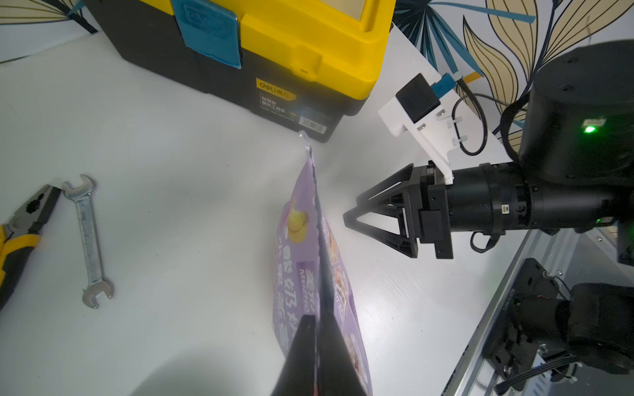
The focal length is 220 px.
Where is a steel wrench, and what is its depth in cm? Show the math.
Location: (78, 194)
Opposite edges: (79, 187), (98, 293)
Apparent span = √((98 - 79)² + (293 - 187)²) = 108 px
Actual span ≈ 12.3 cm
Distance from the camera = focal length · actual span / apparent span = 220 · 12.3 / 108 = 25.1 cm
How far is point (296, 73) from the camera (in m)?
0.236
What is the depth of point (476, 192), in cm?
19.2
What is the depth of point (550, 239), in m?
0.441
